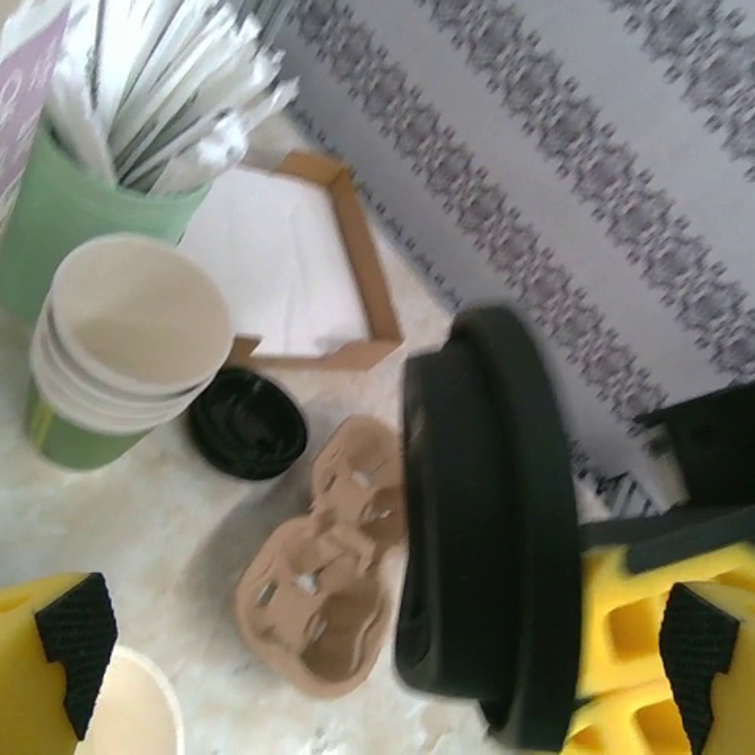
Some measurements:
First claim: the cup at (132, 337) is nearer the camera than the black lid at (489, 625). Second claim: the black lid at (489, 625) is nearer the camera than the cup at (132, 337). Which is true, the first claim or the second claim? the second claim
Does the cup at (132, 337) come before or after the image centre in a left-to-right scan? before
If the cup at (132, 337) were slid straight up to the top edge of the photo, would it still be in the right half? no
